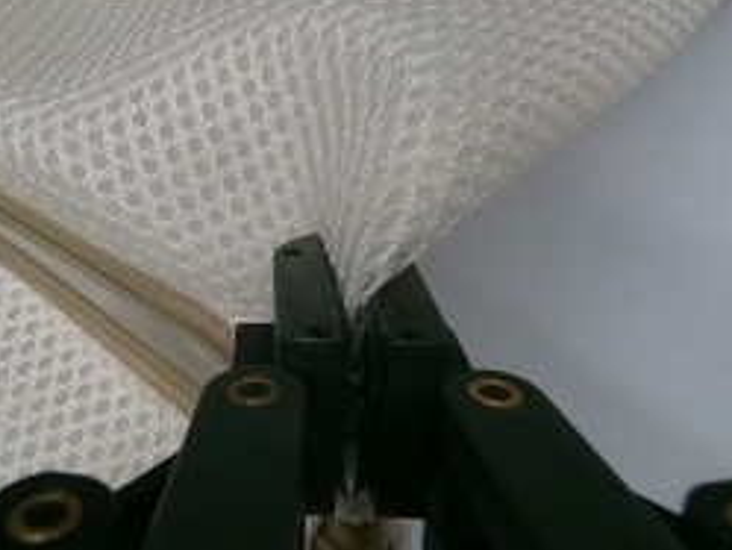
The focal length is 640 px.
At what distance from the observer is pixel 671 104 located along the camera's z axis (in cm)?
19.7

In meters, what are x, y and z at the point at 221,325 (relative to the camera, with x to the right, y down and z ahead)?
(-0.026, 0.009, 0.114)

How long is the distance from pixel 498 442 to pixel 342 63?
0.070m

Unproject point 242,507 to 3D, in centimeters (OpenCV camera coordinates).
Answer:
(-1.1, 2.0, 5.4)

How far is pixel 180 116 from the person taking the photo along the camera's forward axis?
0.113 meters

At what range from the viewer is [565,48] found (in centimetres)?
11.5

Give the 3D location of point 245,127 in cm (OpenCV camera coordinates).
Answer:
(-2.2, -2.6, 11.2)

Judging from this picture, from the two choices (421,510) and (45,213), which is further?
(45,213)

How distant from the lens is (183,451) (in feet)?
0.200

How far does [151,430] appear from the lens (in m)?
0.111

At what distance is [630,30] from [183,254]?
0.093 m

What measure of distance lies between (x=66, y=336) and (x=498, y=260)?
114mm

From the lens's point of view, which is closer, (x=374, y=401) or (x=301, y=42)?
(x=374, y=401)

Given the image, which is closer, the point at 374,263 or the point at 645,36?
the point at 374,263

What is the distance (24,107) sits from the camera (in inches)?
4.65

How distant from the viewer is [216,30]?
0.116m

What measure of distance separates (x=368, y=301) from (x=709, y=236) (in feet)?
0.420

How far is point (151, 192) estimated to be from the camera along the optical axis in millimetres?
112

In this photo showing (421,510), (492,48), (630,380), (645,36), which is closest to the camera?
(421,510)

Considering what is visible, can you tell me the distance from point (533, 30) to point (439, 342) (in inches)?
2.56

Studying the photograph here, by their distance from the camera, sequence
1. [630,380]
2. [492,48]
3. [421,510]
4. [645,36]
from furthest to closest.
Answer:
[630,380]
[645,36]
[492,48]
[421,510]

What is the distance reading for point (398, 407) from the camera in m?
0.080

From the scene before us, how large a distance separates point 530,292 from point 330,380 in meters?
0.109
